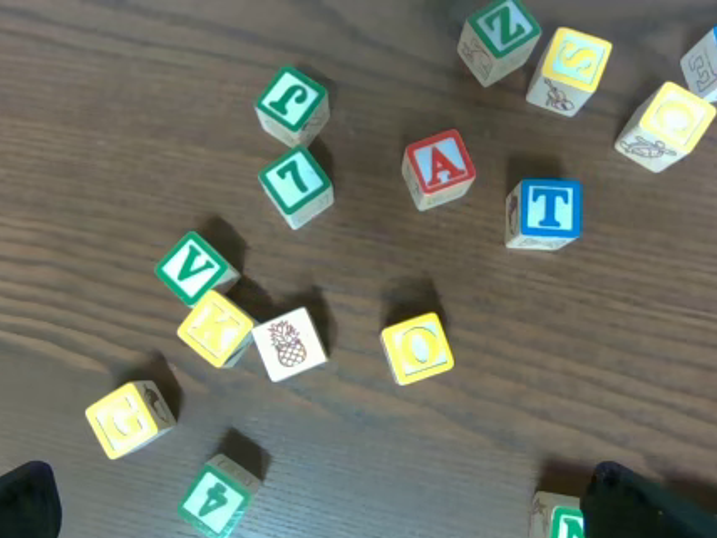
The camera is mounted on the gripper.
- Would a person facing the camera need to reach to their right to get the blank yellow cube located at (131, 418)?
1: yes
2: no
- 1
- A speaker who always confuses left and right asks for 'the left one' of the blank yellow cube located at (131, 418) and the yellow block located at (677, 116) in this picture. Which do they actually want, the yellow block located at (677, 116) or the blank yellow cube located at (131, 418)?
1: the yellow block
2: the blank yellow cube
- 1
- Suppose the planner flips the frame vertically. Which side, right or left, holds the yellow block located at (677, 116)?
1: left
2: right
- 2
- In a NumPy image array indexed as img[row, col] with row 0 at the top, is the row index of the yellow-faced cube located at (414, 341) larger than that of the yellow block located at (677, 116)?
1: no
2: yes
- 2
